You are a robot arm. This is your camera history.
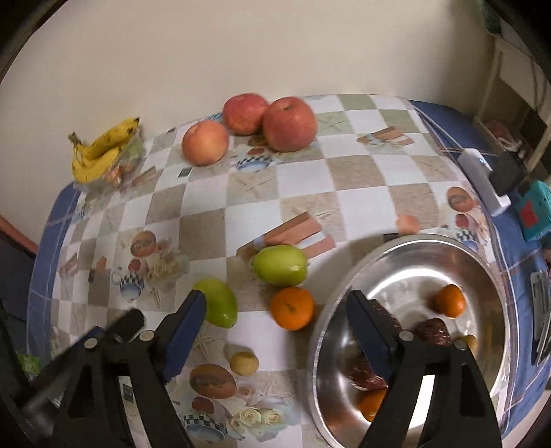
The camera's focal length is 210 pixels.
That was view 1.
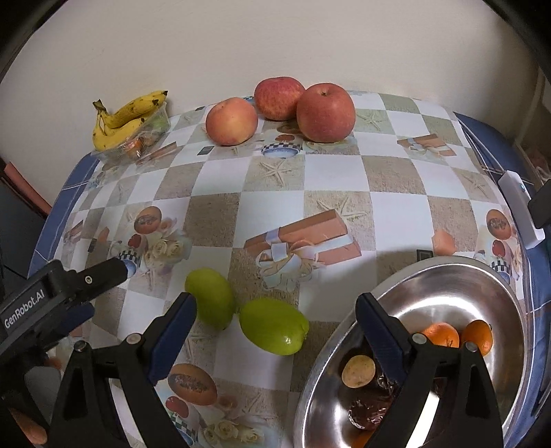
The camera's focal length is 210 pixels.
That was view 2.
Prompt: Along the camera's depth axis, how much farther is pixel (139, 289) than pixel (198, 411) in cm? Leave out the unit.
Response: 6.9

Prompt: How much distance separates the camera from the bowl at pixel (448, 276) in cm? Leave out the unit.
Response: 13.1

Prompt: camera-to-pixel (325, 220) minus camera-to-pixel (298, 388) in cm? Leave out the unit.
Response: 5.6

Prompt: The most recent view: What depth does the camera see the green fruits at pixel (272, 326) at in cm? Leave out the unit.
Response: 13.4

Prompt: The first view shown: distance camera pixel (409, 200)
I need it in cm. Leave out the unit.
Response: 21.9

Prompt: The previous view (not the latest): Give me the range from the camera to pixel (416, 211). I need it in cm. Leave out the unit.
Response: 21.3

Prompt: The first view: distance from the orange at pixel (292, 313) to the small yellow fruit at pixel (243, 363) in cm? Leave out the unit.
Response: 6.6

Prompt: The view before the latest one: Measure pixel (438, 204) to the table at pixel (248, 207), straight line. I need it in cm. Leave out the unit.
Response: 24.6

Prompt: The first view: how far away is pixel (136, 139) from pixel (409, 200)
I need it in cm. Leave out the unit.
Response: 49.9

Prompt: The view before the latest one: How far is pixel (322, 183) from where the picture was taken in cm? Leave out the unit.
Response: 24.9

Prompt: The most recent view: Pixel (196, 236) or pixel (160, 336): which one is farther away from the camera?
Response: pixel (196, 236)

